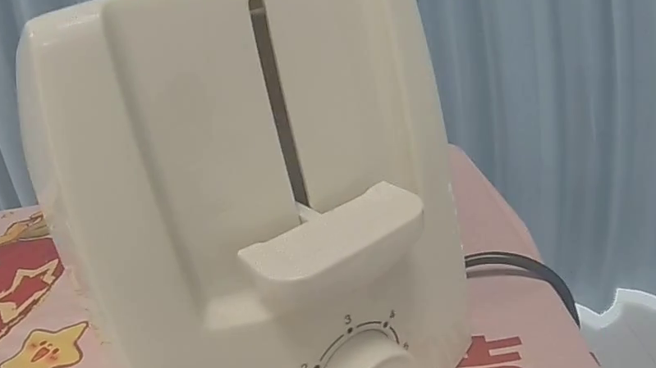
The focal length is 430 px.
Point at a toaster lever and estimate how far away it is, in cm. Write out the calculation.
Pixel: (333, 236)
Endpoints: (254, 285), (423, 209)
Apparent size = sqrt((423 - 254)^2 + (285 - 209)^2) = 185 px
Real size ≈ 4.8 cm
Depth = focal length * real size / apparent size = 430 * 4.8 / 185 = 11.2 cm
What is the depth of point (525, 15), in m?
0.849
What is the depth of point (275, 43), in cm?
10.5
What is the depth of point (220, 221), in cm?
10.1
